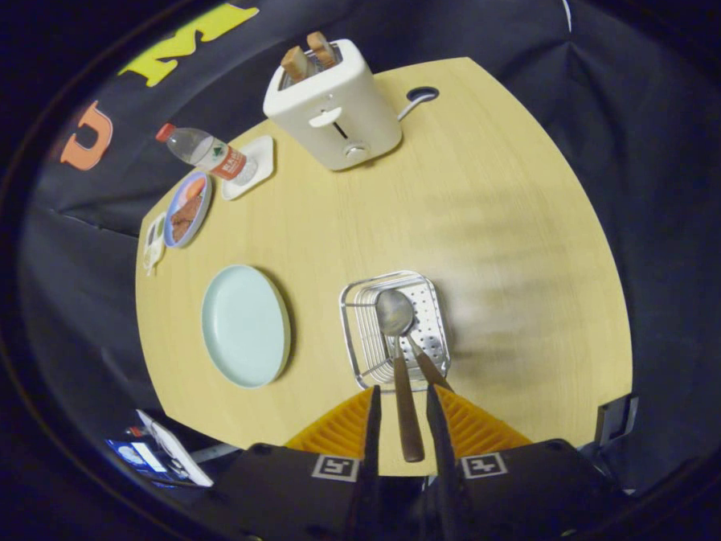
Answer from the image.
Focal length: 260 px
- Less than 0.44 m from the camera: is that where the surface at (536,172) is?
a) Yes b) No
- a
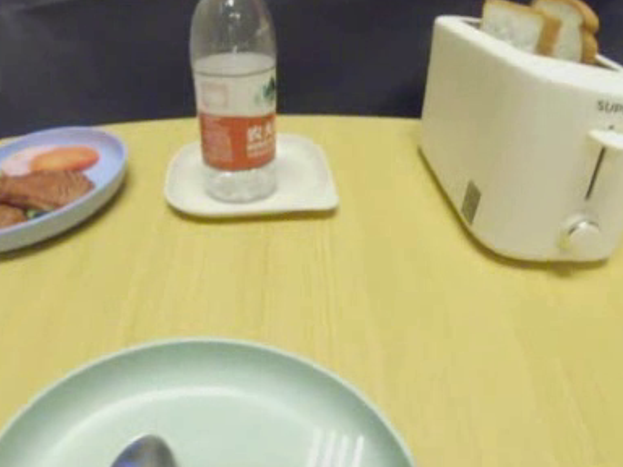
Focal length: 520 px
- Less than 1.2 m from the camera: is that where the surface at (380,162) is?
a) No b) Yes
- b
